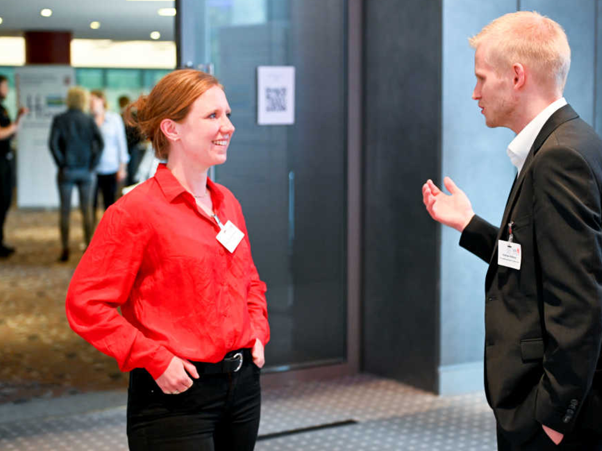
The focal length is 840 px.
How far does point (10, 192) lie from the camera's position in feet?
29.8

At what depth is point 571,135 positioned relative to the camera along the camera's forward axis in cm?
174

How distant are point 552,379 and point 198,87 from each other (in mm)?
1065

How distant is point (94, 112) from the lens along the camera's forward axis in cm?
938

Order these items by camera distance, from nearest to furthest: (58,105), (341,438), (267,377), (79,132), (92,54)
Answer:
(341,438) < (267,377) < (79,132) < (58,105) < (92,54)

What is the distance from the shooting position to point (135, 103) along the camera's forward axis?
2198 millimetres

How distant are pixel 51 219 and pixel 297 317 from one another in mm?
9156

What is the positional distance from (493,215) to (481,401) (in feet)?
3.34

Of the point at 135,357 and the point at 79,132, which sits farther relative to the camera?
the point at 79,132

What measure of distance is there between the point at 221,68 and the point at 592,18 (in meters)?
2.18

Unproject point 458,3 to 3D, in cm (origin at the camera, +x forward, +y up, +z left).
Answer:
(440, 117, -83)

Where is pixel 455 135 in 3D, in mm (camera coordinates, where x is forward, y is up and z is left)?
(4464, 480, -826)

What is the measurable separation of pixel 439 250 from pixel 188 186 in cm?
260

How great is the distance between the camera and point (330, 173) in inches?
193

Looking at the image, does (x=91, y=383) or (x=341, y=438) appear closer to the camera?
(x=341, y=438)

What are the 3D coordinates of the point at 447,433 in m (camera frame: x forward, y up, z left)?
(3.97, -0.99, -0.69)

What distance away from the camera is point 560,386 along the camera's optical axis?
1687 millimetres

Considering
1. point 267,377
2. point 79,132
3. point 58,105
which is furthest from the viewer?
point 58,105

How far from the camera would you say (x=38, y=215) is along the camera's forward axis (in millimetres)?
13619

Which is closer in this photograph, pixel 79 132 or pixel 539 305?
pixel 539 305

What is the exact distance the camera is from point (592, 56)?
488cm

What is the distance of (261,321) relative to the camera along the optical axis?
2241 millimetres

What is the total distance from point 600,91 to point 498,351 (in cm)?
358
